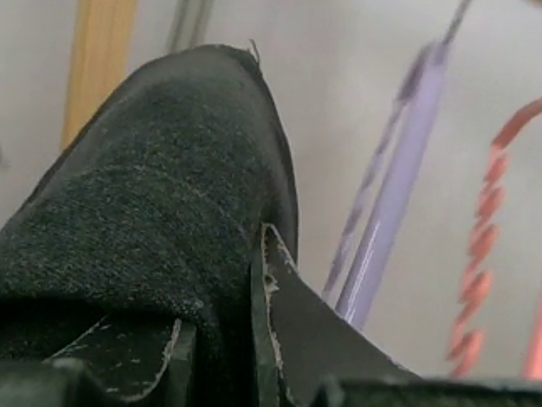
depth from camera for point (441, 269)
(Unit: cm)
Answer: 67.6 cm
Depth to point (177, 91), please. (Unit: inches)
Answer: 5.9 in
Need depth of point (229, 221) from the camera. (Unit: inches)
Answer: 4.7 in
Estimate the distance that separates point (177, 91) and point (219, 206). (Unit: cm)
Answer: 4.2 cm
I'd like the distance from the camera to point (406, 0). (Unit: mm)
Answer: 617 mm
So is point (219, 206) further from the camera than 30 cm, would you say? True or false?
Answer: false
